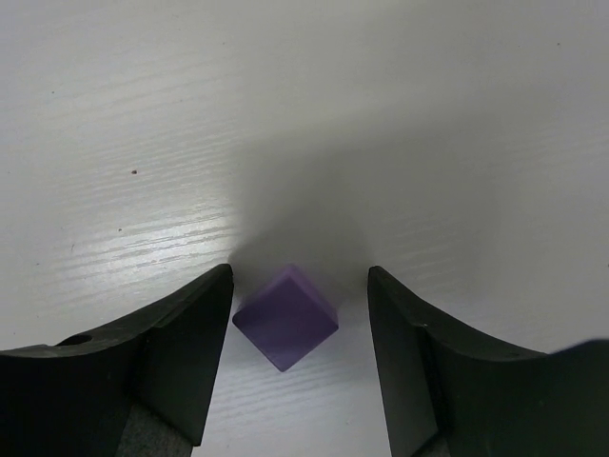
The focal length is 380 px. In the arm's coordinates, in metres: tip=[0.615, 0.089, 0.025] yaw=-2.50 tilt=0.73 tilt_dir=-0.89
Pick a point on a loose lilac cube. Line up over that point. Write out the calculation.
Loose lilac cube: at (285, 317)
Going straight down, the gripper lands at: (298, 273)
Error right in the image ≈ -0.004 m
Error up in the image ≈ -0.013 m
Image right, in the arm's axes = (cos(yaw), sin(yaw)) = (cos(-2.50), sin(-2.50)) = (-0.801, -0.598)
Image up, in the arm's axes = (-sin(yaw), cos(yaw)) = (0.598, -0.801)
Move = error right × image right + error up × image up = -0.004 × (-0.801, -0.598) + (-0.013) × (0.598, -0.801) = (-0.005, 0.013) m
New position = tip + move = (0.615, 0.089) + (-0.005, 0.013) = (0.610, 0.102) m
Length of the move = √((-0.005)² + 0.013²) = 0.014 m
Lined up before the move (within 0.02 m)? 0.014 < 0.02, so yes
